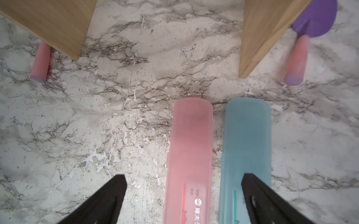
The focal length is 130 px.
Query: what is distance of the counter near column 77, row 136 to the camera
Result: About 267 mm from the camera.
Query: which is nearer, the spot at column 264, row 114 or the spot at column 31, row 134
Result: The spot at column 264, row 114 is nearer the lens.
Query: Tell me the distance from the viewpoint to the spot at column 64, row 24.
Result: Somewhere near 264 mm.
